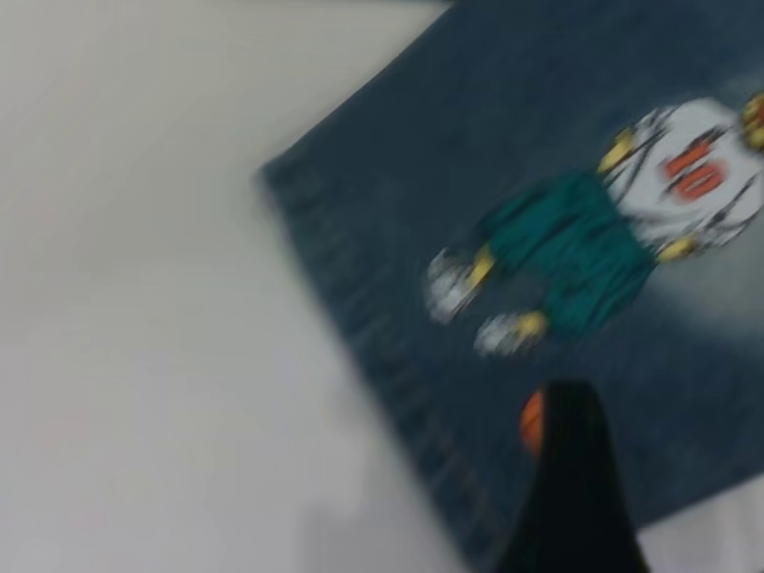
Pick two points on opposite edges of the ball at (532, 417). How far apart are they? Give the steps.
Physical span: about 2.1 cm
Opposite edges: (532, 395), (532, 452)
Span in pixels = 452 - 395 = 57 px
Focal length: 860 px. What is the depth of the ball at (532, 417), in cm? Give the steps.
Depth = focal length * physical span / span in pixels = 860 * 2.1 / 57 = 31.7 cm
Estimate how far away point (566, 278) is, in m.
0.33
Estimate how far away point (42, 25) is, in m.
0.40
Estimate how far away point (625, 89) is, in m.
0.34
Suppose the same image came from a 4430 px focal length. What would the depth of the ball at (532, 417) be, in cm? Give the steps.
Depth = focal length * physical span / span in pixels = 4430 * 2.1 / 57 = 163.2 cm
